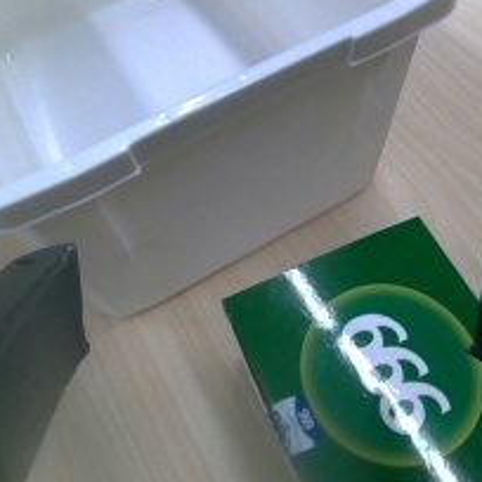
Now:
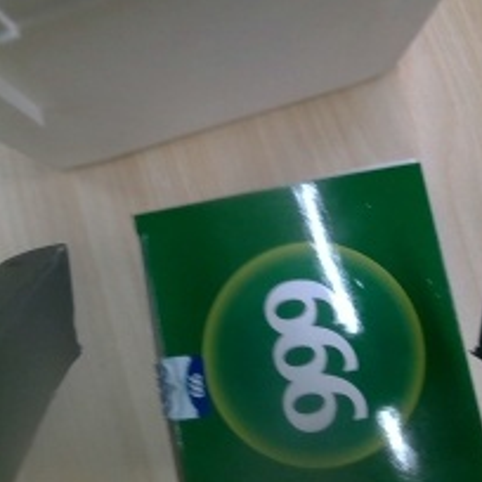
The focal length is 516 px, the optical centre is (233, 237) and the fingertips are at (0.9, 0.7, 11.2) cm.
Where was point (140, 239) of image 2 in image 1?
[228, 320]
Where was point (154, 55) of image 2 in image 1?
[214, 186]
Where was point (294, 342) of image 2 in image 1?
[374, 362]
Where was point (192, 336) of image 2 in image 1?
[292, 380]
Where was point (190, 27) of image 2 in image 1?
[238, 159]
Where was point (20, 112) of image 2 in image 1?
[121, 244]
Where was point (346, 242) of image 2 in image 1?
[388, 280]
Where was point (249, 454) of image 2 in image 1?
[362, 465]
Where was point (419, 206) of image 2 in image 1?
[432, 246]
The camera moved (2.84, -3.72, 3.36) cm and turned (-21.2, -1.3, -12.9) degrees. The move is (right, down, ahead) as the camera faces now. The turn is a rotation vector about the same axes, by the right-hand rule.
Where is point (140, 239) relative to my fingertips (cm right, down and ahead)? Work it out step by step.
Same point in image 1: (228, 320)
Lens distortion: small
With the camera's turn undone = (228, 320) rotated by (21.2, 1.3, 12.9) degrees = (243, 126)
Shift in y = 126 - 239 = -113 px
Pixels from centre = 126 - 237 = -111 px
Depth = (focal length * move down - pixels from centre * move ahead) / shift = (516 * (-3.72) - (-111) * 3.36) / (-113) = (-1919.52 - (-372.96)) / (-113) = -1546.56 / (-113) = 13.7 cm
Right of the camera = (x - centre x) * depth / focal length = (140 - 233) * 13.7 / 516 = -2.5 cm
Down from the camera = (y - centre y) * depth / focal length = (239 - 237) * 13.7 / 516 = 0.1 cm
From the fingertips = (right, down, depth) - fingertips = (-2.5, 0.1, 13.7) - (0.9, 0.7, 11.2) = (-3.4, -0.6, 2.5) cm
Is that point where the fingertips would close? no
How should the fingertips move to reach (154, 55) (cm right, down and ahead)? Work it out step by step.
Same point in image 1: (214, 186)
Lens distortion: small
With the camera's turn undone = (214, 186) rotated by (21.2, 1.3, 12.9) degrees = (261, -24)
Shift in x = 261 - 154 = 107 px
Pixels from centre = 261 - 233 = 28 px
Depth = (focal length * move right - pixels from centre * move ahead) / shift = (516 * 2.84 - 28 * 3.36) / 107 = (1465.44 - 94.08) / 107 = 1371.36 / 107 = 12.8 cm
Right of the camera = (x - centre x) * depth / focal length = (154 - 233) * 12.8 / 516 = -2.0 cm
Down from the camera = (y - centre y) * depth / focal length = (55 - 237) * 12.8 / 516 = -4.5 cm
From the fingertips = (right, down, depth) - fingertips = (-2.0, -4.5, 12.8) - (0.9, 0.7, 11.2) = (-2.9, -5.2, 1.6) cm
Is that point where the fingertips would close? no
